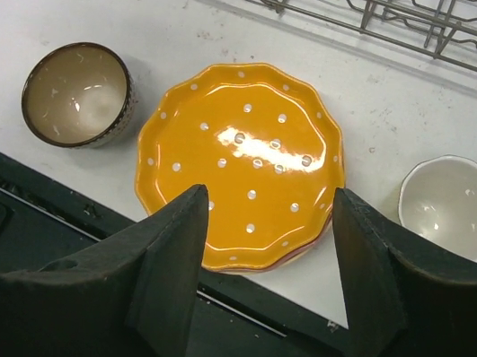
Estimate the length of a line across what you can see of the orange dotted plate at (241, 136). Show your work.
Actual span ~ 19.8 cm
Edges: (169, 91), (319, 235)
Span in the image = sqrt((319 - 169)**2 + (235 - 91)**2) = 208 px
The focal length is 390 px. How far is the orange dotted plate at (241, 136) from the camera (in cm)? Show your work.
Distance from the camera = focal length * actual span / span in the image = 390 * 19.8 / 208 = 37.1 cm
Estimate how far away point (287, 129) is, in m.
0.378
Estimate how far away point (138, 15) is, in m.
0.475
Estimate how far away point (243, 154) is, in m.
0.375
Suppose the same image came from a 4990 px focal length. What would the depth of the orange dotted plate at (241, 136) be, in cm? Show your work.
Distance from the camera = focal length * actual span / span in the image = 4990 * 19.8 / 208 = 475.0 cm
